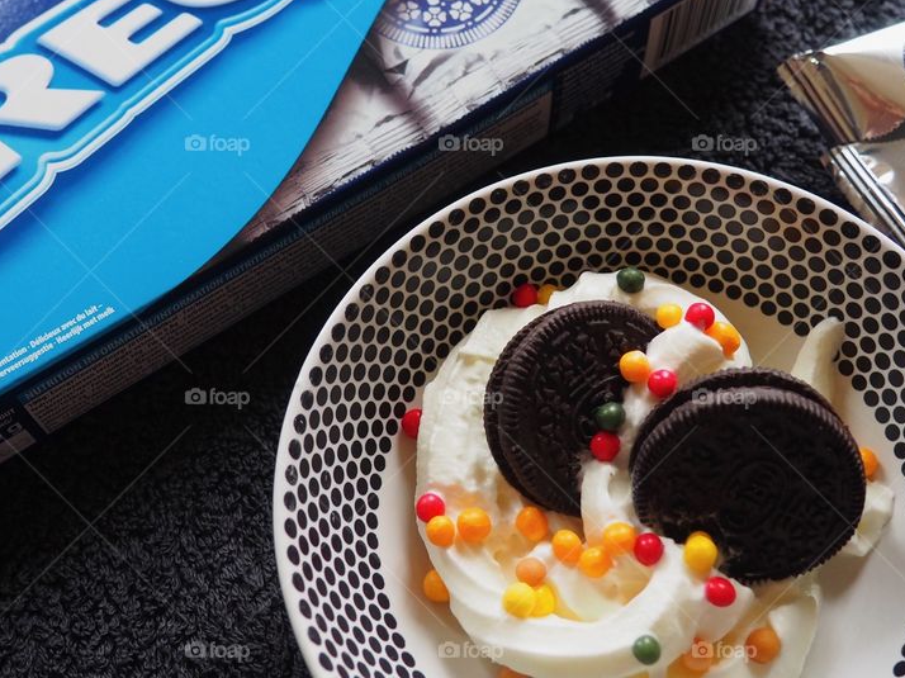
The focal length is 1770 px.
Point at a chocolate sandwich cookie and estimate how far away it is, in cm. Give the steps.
Pixel: (750, 472)
Edges: (641, 431), (860, 512)
Span in the image = √((860 - 641)² + (512 - 431)²) = 233 px
True span ≈ 4.5 cm
Depth = focal length × true span / span in the image = 1770 × 4.5 / 233 = 34.2 cm
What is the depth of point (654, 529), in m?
0.348
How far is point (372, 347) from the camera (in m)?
0.372
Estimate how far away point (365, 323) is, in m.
0.369
